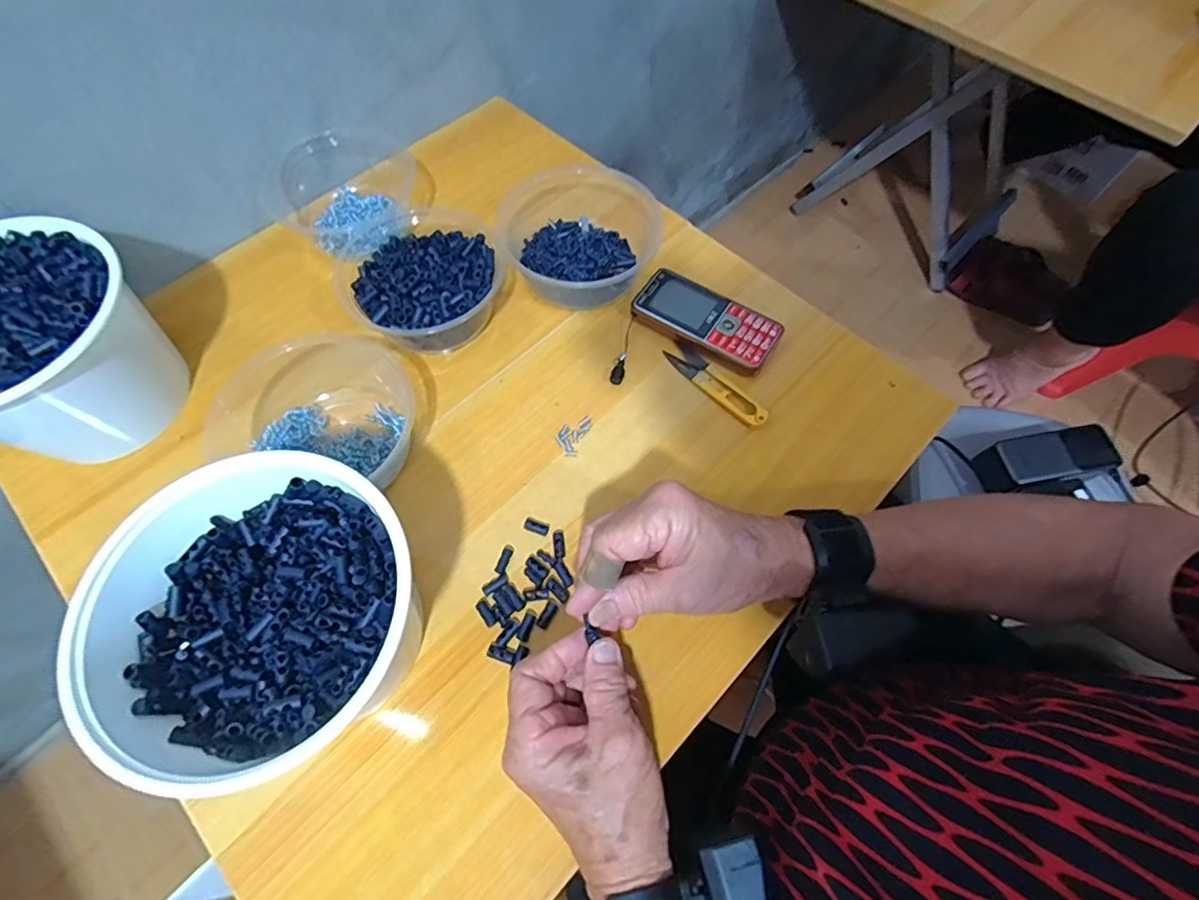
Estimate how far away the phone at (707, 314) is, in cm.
49.3
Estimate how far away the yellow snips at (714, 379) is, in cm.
47.0
